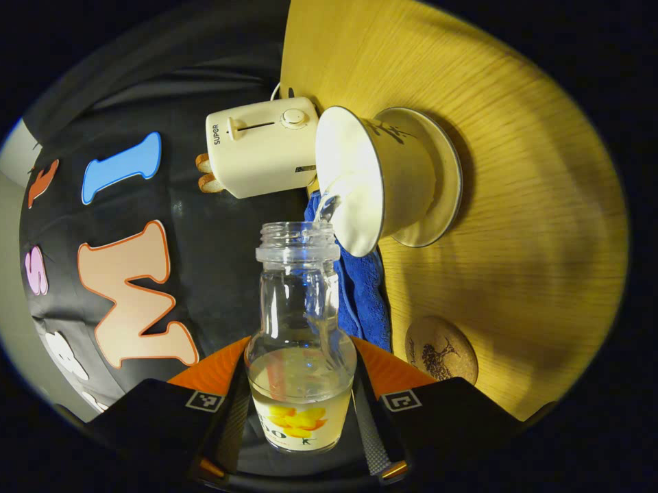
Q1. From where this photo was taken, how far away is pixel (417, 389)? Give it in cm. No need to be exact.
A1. About 6 centimeters

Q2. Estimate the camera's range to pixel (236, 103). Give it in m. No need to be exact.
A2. About 0.39 meters

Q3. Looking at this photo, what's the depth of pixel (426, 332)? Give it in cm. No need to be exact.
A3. About 17 centimeters

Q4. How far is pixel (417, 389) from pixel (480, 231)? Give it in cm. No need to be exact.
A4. About 10 centimeters

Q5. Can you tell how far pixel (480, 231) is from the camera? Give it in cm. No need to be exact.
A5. About 10 centimeters

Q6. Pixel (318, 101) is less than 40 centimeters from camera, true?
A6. Yes

